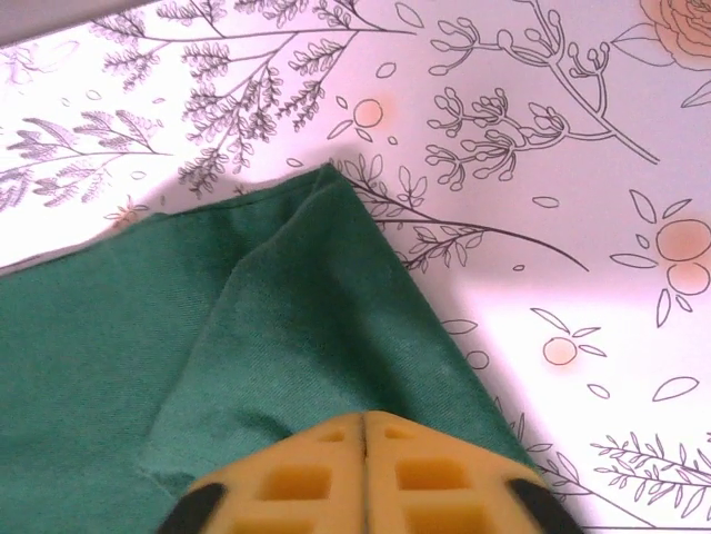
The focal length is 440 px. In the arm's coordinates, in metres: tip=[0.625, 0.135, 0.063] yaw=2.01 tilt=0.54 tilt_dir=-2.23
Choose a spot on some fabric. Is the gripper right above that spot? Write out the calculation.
Fabric: pixel (277, 322)
Where the gripper would land: (391, 396)
Offset right in the picture ≈ -0.033 m
Offset up in the picture ≈ 0.021 m
Picture right, in the arm's axes = (cos(yaw), sin(yaw)) = (cos(2.01), sin(2.01)) = (-0.425, 0.905)
Picture up, in the arm's axes = (-sin(yaw), cos(yaw)) = (-0.905, -0.425)
Move = offset right × picture right + offset up × picture up = -0.033 × (-0.425, 0.905) + 0.021 × (-0.905, -0.425) = (-0.005, -0.039) m
Target = tip + move = (0.625, 0.135) + (-0.005, -0.039) = (0.620, 0.096) m
Distance to move = √((-0.005)² + (-0.039)²) = 0.039 m
Lined up (within 0.02 m)? 0.039 ≥ 0.02, so no
